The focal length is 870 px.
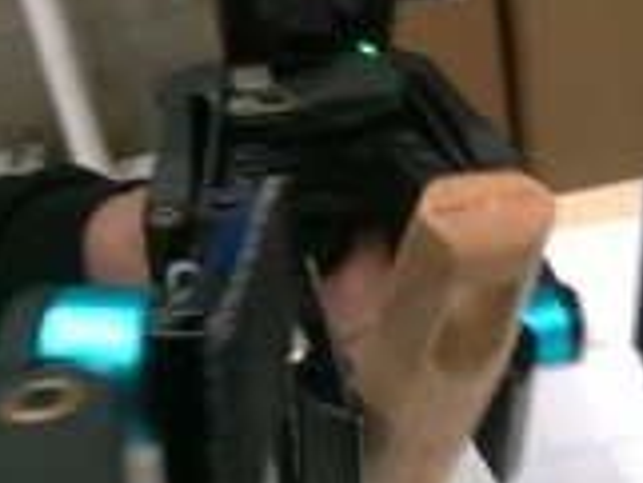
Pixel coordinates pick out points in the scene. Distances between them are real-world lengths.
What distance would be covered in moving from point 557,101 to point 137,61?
1115 millimetres

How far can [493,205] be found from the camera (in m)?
0.094

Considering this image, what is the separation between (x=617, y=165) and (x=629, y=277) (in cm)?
149.3

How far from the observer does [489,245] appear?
0.091 meters

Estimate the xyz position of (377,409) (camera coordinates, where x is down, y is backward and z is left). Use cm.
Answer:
(2.3, -11.9, -0.8)

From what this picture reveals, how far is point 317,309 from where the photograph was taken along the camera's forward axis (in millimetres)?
154

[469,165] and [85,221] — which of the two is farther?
[85,221]

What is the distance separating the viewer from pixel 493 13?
1807 millimetres

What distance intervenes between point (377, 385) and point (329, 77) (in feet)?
0.377

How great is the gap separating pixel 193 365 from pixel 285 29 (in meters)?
0.148

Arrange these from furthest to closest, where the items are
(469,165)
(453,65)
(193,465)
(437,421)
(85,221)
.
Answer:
(453,65), (85,221), (469,165), (437,421), (193,465)

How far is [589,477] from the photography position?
13.79 inches

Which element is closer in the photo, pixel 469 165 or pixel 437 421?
pixel 437 421

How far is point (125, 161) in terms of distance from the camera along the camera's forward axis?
7.912 feet

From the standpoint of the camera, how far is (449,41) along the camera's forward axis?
71.66 inches

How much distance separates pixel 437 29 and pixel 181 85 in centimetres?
166.4

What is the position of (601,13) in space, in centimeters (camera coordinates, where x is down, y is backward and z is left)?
(-47.3, -175.2, -58.2)

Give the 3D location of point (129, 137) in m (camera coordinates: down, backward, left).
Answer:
(-0.283, -2.386, 0.514)

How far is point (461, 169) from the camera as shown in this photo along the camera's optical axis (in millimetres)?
197

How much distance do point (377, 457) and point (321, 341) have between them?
2.7cm

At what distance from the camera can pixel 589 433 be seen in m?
0.375

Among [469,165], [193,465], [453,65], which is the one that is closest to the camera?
[193,465]

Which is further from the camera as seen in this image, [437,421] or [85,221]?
[85,221]
